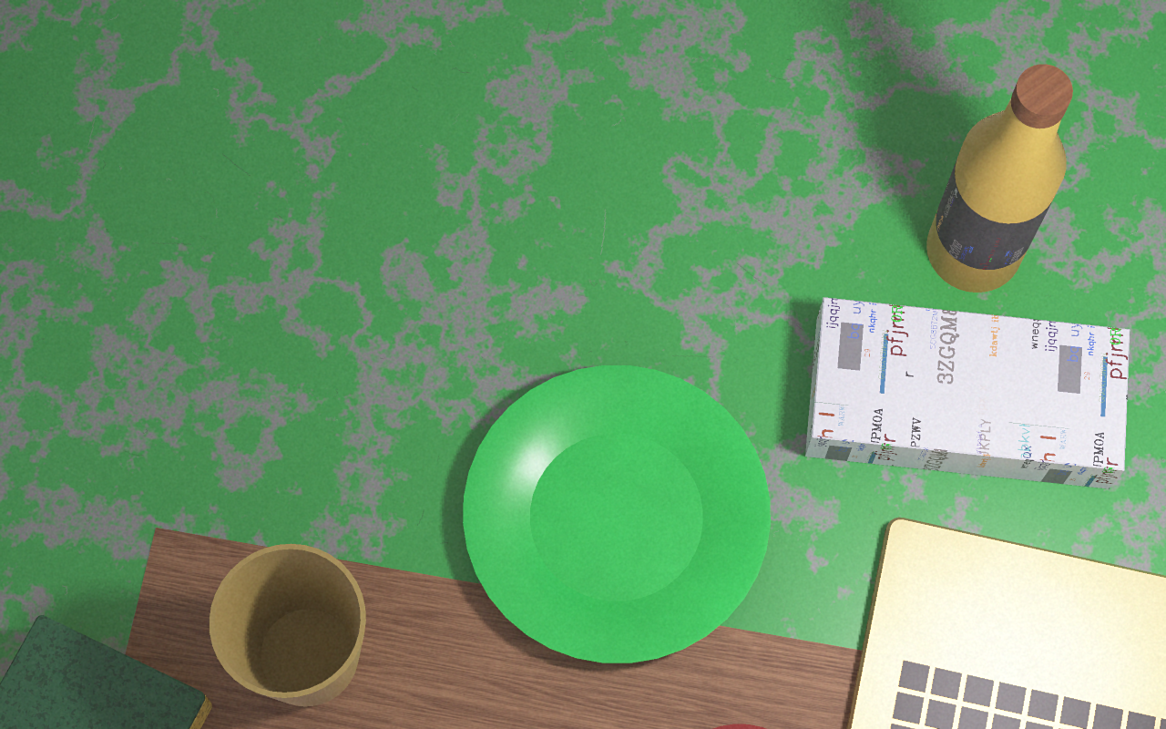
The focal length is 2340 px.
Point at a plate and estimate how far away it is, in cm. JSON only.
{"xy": [617, 514], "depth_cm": 140.1}
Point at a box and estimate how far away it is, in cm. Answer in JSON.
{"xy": [968, 393], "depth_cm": 138.6}
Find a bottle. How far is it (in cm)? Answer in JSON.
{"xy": [1002, 185], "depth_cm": 130.8}
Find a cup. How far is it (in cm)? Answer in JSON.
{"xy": [289, 624], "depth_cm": 137.9}
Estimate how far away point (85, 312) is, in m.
1.446
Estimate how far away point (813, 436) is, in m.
1.377
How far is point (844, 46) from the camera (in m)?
1.504
